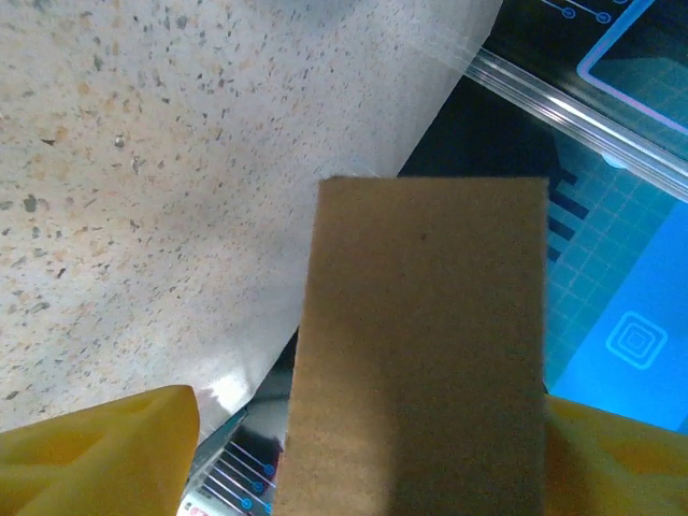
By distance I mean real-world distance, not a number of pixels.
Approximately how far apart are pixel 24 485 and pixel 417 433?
0.06m

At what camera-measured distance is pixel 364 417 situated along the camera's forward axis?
0.07 metres

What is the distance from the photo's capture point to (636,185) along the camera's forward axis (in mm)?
693

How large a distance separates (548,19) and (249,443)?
2.657ft

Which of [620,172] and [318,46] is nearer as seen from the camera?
[318,46]

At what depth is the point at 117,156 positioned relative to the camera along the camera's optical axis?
0.371 feet

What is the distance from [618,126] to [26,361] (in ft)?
2.63

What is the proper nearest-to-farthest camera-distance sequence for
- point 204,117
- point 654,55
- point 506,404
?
point 506,404, point 204,117, point 654,55

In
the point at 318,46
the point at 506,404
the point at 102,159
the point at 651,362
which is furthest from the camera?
the point at 651,362

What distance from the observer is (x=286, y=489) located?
67mm

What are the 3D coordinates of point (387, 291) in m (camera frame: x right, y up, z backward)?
(0.007, -0.006, -0.068)

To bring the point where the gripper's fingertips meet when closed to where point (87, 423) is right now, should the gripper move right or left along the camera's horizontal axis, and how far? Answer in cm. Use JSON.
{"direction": "left", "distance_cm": 4.6}

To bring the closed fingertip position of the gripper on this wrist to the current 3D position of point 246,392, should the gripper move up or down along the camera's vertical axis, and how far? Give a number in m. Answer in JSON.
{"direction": "down", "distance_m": 0.157}

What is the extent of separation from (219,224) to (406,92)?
260 millimetres

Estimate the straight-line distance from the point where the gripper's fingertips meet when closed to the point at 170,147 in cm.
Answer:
9.6

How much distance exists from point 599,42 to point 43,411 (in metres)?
0.69

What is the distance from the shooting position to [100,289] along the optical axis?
14.2 centimetres

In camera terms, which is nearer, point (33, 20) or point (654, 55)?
point (33, 20)

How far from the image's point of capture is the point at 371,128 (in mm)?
347

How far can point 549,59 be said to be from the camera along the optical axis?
633 millimetres

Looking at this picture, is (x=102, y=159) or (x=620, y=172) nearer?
(x=102, y=159)

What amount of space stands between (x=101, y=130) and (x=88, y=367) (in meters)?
0.10

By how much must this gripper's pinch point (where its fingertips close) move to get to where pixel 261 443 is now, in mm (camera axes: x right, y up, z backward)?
(-146, -293, -640)

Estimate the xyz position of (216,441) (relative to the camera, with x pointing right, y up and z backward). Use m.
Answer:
(-0.189, -0.272, -0.616)

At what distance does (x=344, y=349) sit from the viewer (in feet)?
0.22

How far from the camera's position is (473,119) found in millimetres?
729

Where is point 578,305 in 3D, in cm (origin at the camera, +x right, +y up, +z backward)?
(39.2, -8.1, -69.4)
